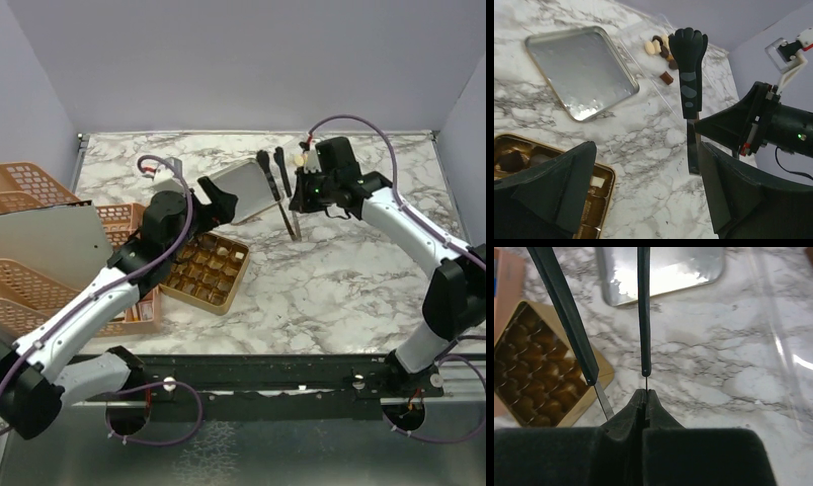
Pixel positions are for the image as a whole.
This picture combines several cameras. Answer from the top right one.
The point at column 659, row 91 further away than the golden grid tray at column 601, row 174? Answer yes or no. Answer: yes
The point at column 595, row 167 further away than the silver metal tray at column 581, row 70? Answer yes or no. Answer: no
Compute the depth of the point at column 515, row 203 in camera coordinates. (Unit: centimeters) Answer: approximately 6.4cm
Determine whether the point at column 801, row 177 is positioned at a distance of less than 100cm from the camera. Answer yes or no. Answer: yes
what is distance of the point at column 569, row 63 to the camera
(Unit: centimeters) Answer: approximately 39.8cm
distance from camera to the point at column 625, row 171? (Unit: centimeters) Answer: approximately 40.3cm
